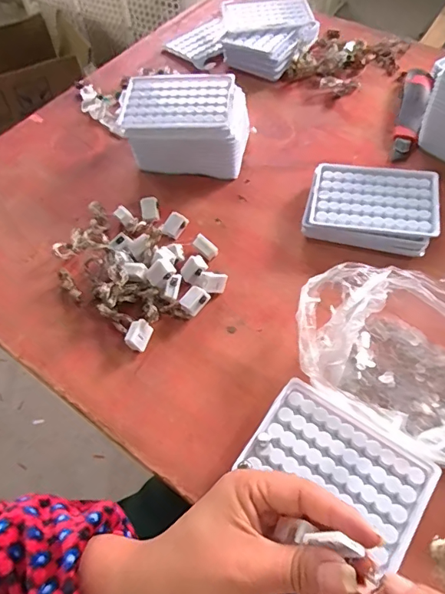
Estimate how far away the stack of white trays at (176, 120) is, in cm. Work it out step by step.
Edge pixels: (118, 124), (249, 124)
Real span ≈ 16.1 cm
Span in the image = 249 − 118 = 131 px
Focal length ≈ 460 px
Depth = focal length × real span ÷ span in the image = 460 × 16.1 ÷ 131 = 56.5 cm
